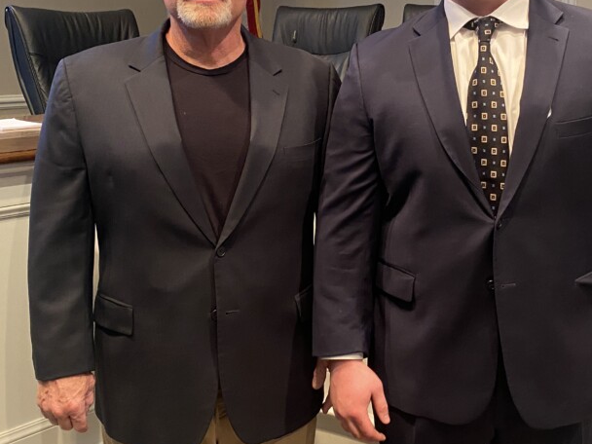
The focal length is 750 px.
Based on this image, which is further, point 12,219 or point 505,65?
point 12,219

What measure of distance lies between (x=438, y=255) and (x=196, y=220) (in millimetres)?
378

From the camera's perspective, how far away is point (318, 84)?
1.26 metres

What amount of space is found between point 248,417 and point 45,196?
18.7 inches

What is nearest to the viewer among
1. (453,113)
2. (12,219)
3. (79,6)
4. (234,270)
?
(453,113)

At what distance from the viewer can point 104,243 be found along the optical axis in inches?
49.2

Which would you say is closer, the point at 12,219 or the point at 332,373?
the point at 332,373

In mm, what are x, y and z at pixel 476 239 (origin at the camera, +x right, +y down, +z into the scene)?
(248, 23, 1019)

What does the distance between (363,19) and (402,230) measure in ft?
7.25

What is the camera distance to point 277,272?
1214mm

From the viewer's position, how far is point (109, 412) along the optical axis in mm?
1269

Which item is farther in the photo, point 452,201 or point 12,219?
point 12,219

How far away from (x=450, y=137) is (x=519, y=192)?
118 mm

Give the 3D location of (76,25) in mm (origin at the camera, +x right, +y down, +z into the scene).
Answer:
(-891, -799, 3051)

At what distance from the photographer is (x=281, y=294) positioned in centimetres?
122

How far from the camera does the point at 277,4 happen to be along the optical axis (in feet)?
16.9

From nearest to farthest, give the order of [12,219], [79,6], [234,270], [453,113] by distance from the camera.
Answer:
[453,113] < [234,270] < [12,219] < [79,6]

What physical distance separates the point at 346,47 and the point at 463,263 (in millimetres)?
2262

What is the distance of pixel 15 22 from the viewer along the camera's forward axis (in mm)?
2875

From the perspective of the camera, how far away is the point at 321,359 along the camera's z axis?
3.94 feet

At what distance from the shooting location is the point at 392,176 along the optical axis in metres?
1.06

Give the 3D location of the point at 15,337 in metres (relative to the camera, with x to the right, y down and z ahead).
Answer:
(-0.60, 0.24, 1.67)

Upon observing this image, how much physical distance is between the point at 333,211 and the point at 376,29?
2.21 meters
